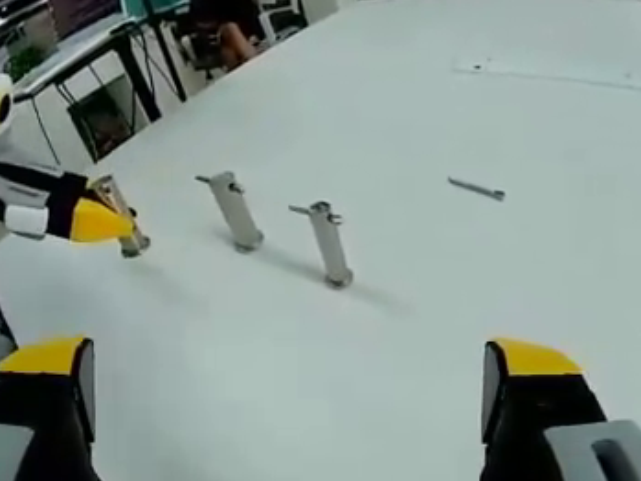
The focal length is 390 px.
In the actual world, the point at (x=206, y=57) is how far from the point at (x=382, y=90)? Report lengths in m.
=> 2.039 m
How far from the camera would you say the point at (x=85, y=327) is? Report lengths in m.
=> 0.276 m
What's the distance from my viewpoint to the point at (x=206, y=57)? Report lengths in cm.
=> 212.0 cm
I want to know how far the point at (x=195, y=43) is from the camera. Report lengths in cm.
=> 211.0 cm
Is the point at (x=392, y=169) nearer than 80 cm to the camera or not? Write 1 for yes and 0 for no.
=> 1
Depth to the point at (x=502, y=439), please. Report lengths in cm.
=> 8.5 cm
